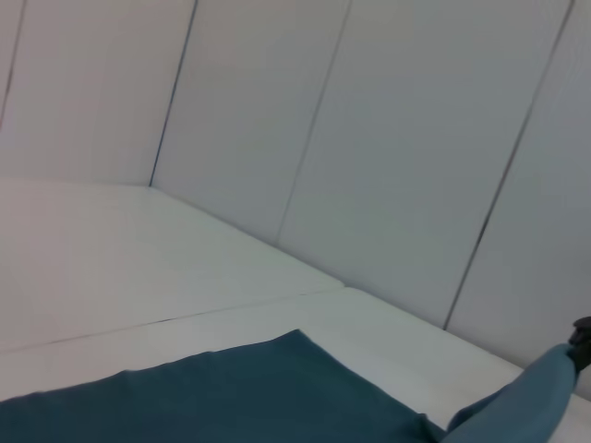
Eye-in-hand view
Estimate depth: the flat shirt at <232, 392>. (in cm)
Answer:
From the lens, the flat shirt at <232, 392> is about 56.6 centimeters away.
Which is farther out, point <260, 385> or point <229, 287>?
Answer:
Of point <260, 385> and point <229, 287>, the camera is farther from point <229, 287>.
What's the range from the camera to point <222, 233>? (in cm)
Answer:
The distance from the camera to point <222, 233> is 117.1 centimeters.
